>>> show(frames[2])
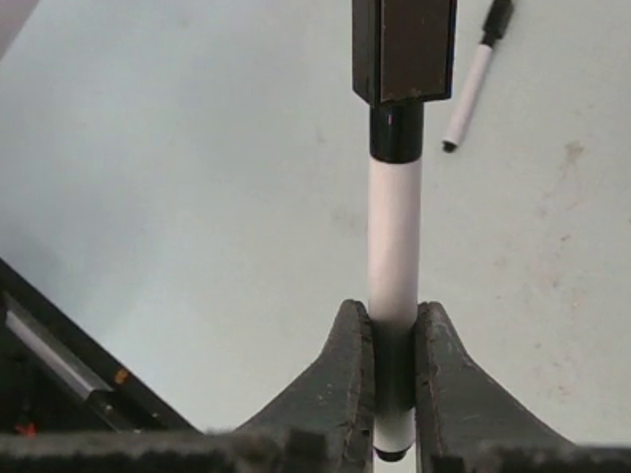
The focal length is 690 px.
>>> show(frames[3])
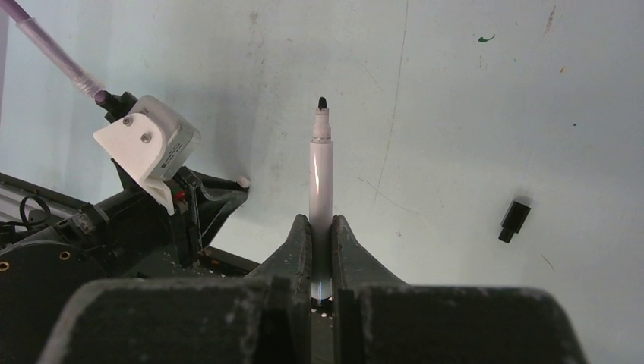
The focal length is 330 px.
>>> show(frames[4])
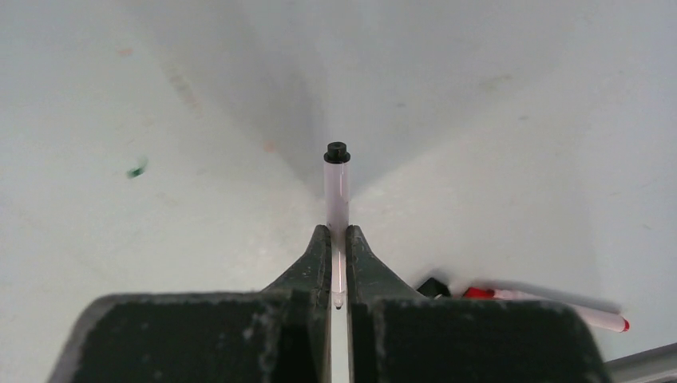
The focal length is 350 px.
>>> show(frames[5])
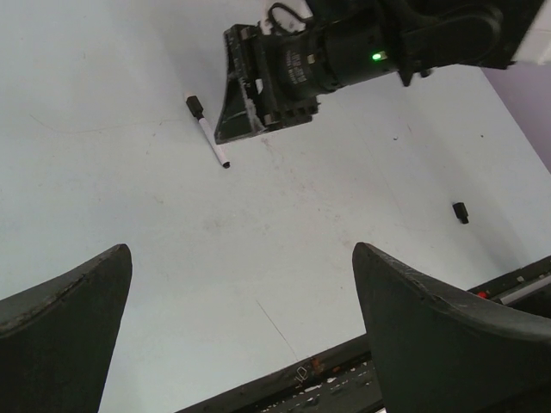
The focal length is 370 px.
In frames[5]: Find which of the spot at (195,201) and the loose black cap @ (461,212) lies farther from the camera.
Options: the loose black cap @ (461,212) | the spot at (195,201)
the loose black cap @ (461,212)
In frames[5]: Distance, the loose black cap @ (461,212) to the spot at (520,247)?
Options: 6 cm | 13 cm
13 cm
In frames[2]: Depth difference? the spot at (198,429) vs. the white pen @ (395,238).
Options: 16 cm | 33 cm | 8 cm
33 cm
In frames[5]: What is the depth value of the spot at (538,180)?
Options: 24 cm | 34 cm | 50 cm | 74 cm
74 cm
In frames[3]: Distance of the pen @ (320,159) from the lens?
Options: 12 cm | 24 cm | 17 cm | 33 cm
12 cm
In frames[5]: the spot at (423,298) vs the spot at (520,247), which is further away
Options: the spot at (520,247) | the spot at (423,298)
the spot at (520,247)
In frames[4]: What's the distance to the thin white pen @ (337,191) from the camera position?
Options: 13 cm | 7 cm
13 cm
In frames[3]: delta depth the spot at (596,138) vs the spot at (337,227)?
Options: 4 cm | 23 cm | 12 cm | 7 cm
12 cm
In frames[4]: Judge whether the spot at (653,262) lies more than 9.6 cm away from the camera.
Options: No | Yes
Yes
